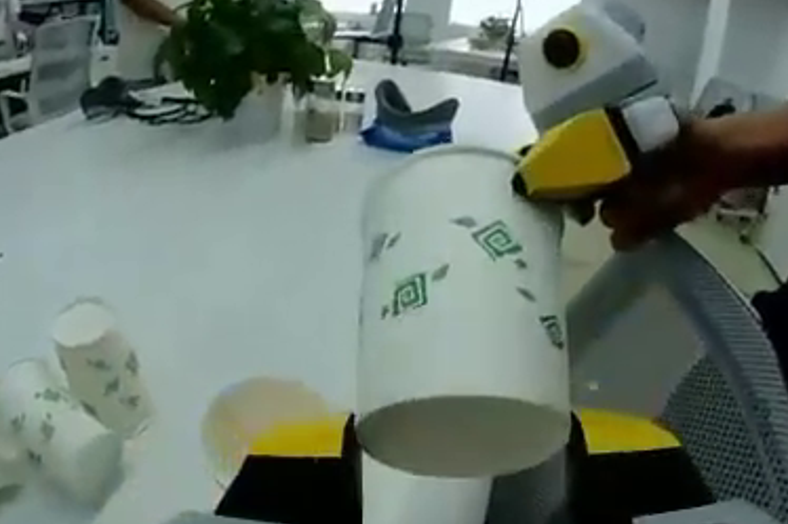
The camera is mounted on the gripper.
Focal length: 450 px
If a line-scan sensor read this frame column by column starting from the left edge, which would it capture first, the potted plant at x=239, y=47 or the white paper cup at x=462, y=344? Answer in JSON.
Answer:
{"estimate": "the potted plant"}
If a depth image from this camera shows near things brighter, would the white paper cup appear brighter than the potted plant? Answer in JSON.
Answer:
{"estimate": "yes"}
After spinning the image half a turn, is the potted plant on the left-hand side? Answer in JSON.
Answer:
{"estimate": "no"}
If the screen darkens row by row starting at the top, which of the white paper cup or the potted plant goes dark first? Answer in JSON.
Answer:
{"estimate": "the potted plant"}
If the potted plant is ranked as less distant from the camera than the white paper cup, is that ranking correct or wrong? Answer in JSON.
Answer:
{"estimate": "wrong"}
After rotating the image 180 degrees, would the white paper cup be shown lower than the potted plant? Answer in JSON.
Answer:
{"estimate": "no"}
